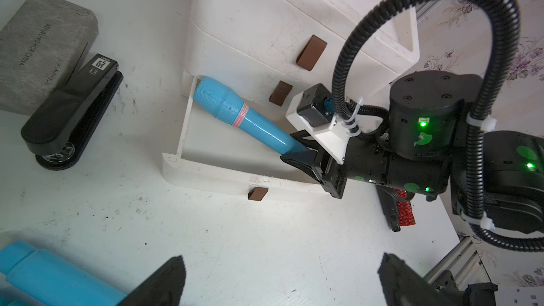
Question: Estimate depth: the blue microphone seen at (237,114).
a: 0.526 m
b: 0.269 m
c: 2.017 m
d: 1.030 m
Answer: b

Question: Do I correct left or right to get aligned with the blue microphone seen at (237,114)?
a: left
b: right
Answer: a

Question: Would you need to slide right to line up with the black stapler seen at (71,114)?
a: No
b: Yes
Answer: a

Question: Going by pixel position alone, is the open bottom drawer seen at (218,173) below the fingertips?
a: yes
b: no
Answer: b

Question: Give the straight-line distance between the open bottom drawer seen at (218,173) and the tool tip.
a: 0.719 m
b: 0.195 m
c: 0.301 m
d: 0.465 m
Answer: b

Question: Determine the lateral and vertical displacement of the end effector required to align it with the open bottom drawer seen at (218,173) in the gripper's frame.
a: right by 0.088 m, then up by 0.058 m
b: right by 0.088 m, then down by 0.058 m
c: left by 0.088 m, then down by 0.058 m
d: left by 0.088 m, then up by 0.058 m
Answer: c

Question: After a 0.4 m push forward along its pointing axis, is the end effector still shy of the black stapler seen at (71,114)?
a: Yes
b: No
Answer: b

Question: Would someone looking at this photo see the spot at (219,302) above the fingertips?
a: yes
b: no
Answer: b

